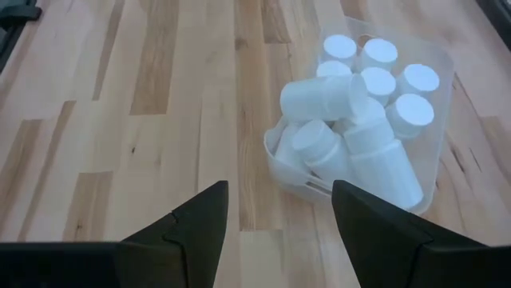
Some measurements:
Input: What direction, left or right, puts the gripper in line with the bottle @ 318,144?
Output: right
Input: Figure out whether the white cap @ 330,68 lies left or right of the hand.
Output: right
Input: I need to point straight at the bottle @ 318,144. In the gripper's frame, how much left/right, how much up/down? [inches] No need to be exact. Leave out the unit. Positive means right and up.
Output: (2, -1)
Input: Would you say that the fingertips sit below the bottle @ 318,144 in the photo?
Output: yes
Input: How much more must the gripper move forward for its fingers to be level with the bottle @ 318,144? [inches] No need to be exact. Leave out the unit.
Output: 5
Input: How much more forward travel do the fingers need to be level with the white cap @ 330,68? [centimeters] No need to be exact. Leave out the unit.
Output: 18
